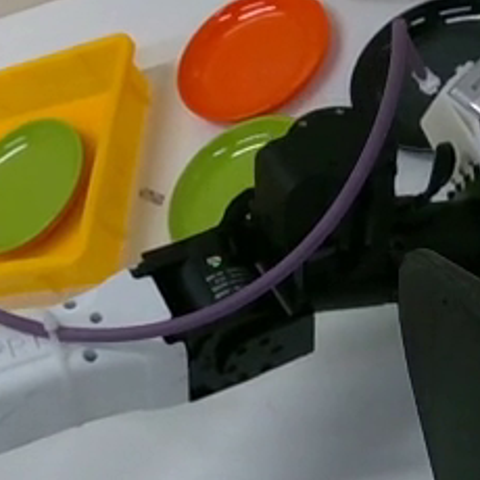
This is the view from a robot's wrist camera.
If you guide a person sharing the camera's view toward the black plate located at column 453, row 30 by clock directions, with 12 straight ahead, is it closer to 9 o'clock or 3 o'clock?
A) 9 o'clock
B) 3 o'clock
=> B) 3 o'clock
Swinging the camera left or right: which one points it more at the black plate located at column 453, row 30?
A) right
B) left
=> A) right
